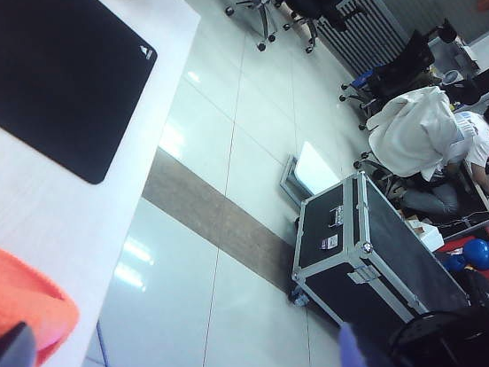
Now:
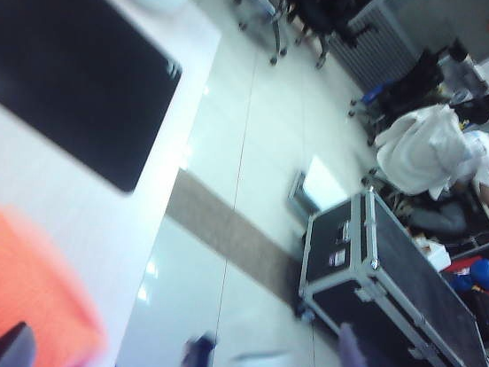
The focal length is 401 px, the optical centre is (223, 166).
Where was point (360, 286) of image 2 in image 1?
[353, 269]
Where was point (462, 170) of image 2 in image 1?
[454, 151]
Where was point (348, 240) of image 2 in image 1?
[341, 224]
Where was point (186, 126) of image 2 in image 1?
[162, 111]
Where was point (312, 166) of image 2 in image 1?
[303, 151]
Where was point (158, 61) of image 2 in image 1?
[130, 45]
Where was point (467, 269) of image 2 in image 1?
[460, 248]
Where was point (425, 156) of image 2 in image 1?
[417, 138]
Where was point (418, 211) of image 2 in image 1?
[411, 193]
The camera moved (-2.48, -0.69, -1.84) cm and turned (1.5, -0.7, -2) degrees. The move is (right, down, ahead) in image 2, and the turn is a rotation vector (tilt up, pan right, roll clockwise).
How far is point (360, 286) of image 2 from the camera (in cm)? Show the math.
Match in image 1: (353, 269)
Lens distortion: small
With the camera's turn undone = (353, 269) rotated by (-1.5, 0.7, 2) degrees = (355, 285)
Parallax in x = 355 − 360 = -5 px, too small to triangulate
Estimated depth ≈ 169.1 cm
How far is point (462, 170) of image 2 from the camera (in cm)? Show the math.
Match in image 1: (454, 151)
Lens distortion: small
With the camera's turn undone = (454, 151) rotated by (-1.5, 0.7, 2) degrees = (461, 170)
Parallax in x = 461 − 462 = -1 px, too small to triangulate
Estimated depth ≈ 312.5 cm
